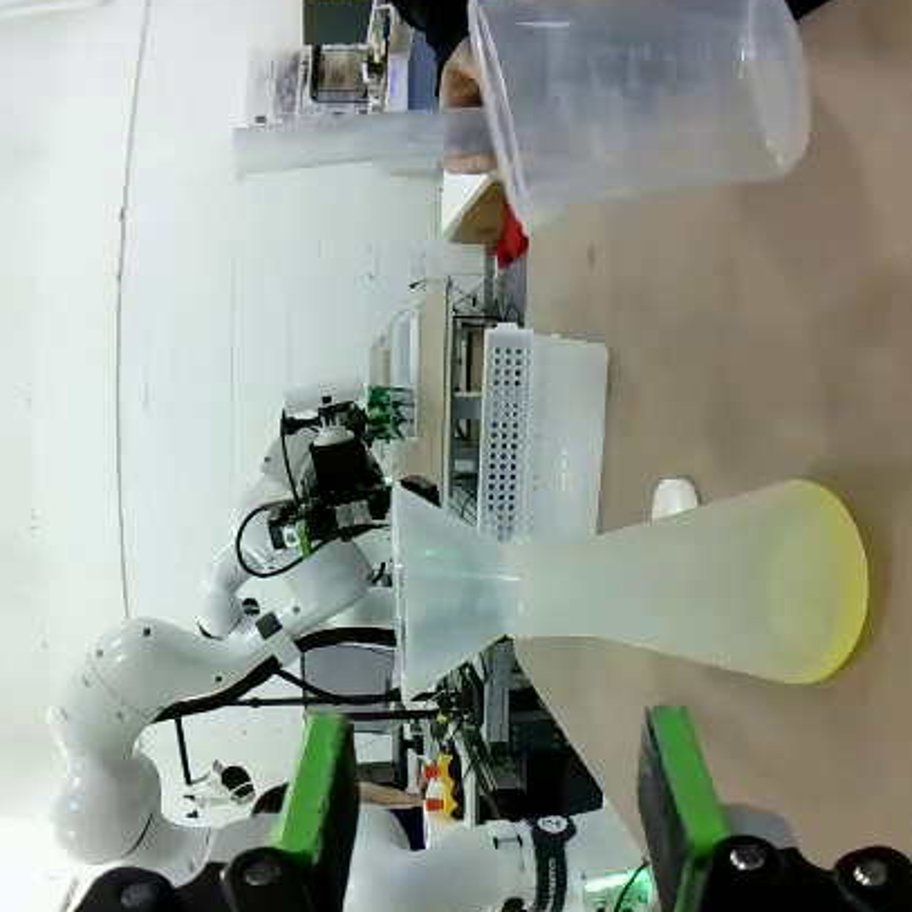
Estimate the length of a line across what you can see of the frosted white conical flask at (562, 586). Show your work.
Actual span ≈ 22.4 cm
Edge pixels: (397, 592), (865, 577)
Span in pixels = √((865 - 397)² + (592 - 577)²) = 468 px
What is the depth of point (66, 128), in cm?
364.1
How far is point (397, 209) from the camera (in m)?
4.311
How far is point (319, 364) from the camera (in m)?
4.350
